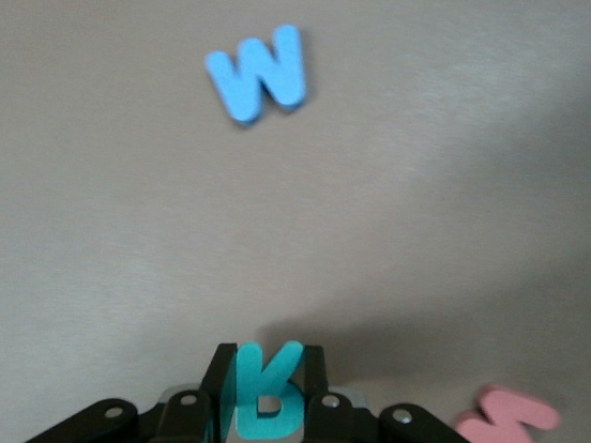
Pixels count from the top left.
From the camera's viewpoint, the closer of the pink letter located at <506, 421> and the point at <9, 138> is the pink letter located at <506, 421>.
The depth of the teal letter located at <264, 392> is 13.8 centimeters.
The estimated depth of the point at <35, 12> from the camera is 18.9 centimeters.
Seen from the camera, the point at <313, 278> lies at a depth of 16.6 centimeters.
